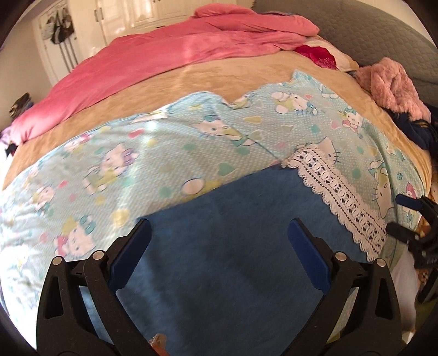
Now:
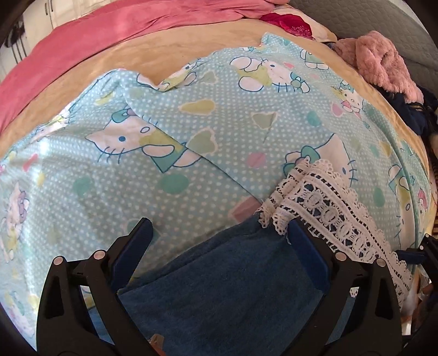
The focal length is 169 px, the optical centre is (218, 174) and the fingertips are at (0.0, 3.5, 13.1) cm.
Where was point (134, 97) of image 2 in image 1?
[219, 109]
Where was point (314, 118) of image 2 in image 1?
[315, 129]
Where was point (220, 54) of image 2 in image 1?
[264, 89]
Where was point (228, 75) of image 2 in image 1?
[269, 103]
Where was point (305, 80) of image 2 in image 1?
[317, 107]
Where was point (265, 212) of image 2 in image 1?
[283, 163]
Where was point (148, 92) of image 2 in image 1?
[226, 108]
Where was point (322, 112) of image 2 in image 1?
[323, 126]
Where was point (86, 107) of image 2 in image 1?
[182, 109]
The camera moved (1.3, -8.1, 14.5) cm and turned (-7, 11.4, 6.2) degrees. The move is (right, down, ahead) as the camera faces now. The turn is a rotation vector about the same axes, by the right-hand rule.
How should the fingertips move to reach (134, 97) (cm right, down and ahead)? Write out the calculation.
Same point in image 1: (219, 109)
Lens distortion: too large to triangulate
Depth ≈ 15.0 cm
Right of the camera ≈ -9.0 cm
Down from the camera ≈ -8.2 cm
From the fingertips = (right, down, depth) − fingertips = (-9.0, -8.2, 15.0) − (0.0, 3.5, 13.1) = (-9.0, -11.7, 1.9) cm
Between the fingers? no
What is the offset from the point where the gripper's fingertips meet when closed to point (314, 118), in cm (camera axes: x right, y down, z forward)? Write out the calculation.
Same point in image 1: (315, 129)
Lens distortion: too large to triangulate
Depth ≈ 16.8 cm
Right of the camera ≈ 11.3 cm
Down from the camera ≈ -6.6 cm
From the fingertips = (right, down, depth) − fingertips = (11.3, -6.6, 16.8) − (0.0, 3.5, 13.1) = (11.3, -10.1, 3.7) cm
Between the fingers? no
